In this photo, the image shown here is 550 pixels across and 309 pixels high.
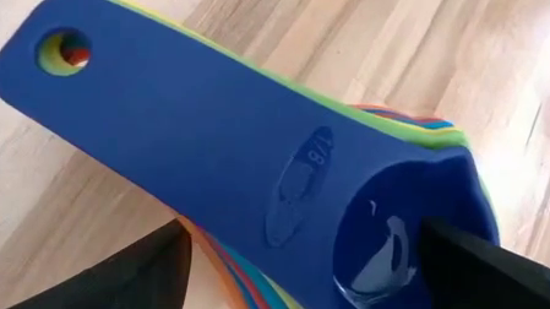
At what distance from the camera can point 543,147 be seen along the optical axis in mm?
224

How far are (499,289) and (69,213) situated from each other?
0.12 meters

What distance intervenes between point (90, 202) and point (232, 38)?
0.268 feet

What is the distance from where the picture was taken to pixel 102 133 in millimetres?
77

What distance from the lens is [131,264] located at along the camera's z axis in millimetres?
75

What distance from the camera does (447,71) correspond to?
0.20m

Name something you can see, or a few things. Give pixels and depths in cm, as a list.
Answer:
- top dark blue cup (374,247): 10.2 cm
- measuring cups (249,174): 8.1 cm

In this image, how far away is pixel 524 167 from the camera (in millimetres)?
217

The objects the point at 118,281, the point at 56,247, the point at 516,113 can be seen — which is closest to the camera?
the point at 118,281

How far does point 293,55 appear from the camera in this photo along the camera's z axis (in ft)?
0.55

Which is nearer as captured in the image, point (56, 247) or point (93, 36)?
point (93, 36)

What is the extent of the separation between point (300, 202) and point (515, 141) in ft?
0.60

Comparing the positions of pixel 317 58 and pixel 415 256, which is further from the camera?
pixel 317 58

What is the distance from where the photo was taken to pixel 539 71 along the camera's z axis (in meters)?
0.23

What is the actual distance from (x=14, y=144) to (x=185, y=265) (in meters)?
0.07

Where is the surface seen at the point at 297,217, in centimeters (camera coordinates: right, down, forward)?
(0.5, 1.3, 8.3)

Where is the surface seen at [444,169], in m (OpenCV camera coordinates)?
(0.043, 0.004, 0.101)

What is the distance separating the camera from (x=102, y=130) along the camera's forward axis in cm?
7.7
